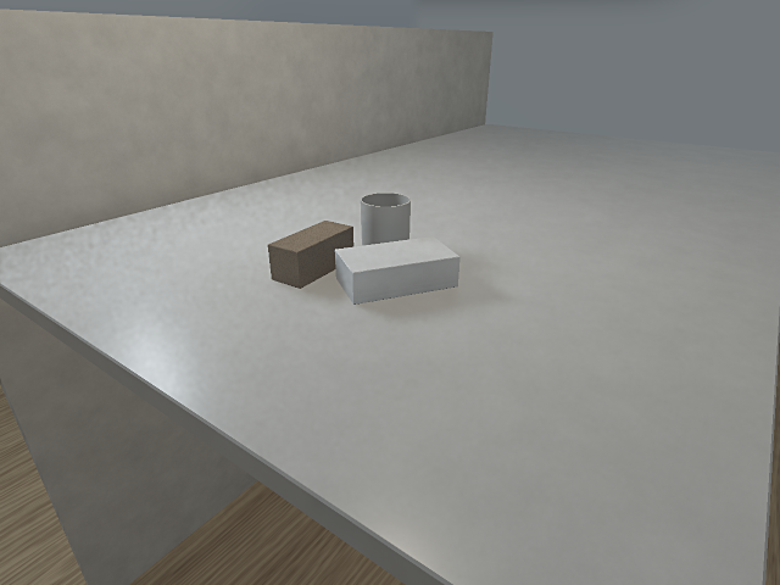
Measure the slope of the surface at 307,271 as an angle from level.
90°
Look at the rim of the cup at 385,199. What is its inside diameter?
0.07 m
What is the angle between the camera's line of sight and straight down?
63°
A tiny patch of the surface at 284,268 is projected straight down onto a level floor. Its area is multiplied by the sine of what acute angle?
0°
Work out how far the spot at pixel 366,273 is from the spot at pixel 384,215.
0.14 m
